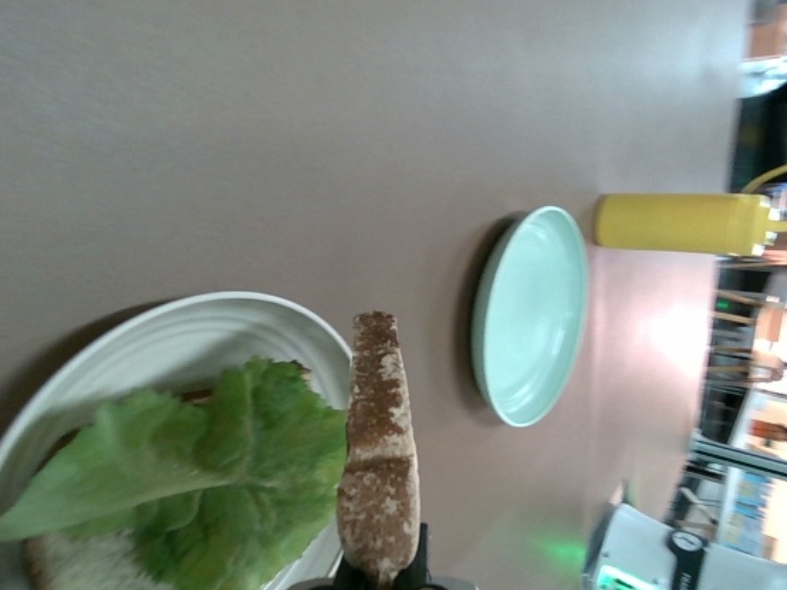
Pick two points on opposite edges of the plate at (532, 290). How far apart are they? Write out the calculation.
Physical span: about 19.7 cm
Edge pixels: (508, 423), (549, 206)
Span in the image = sqrt((549 - 508)^2 + (423 - 206)^2) = 221 px
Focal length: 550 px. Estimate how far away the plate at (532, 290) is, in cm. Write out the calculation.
Depth = focal length * physical span / span in the image = 550 * 19.7 / 221 = 49.0 cm
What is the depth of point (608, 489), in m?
0.886
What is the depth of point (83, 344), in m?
0.221
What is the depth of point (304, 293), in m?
0.310
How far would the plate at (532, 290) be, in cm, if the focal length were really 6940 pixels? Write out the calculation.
Depth = focal length * physical span / span in the image = 6940 * 19.7 / 221 = 618.6 cm
